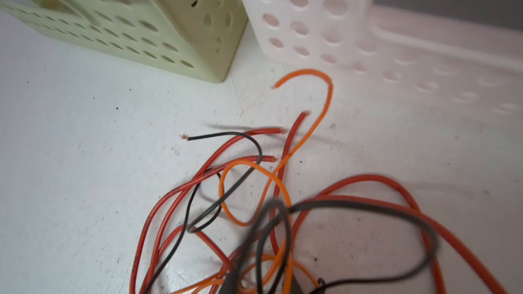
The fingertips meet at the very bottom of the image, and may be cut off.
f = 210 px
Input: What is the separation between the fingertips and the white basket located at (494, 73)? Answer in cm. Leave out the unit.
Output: 11.6
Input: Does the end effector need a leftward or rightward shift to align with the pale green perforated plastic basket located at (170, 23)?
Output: left
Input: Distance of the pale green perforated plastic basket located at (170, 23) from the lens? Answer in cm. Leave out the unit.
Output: 8.7
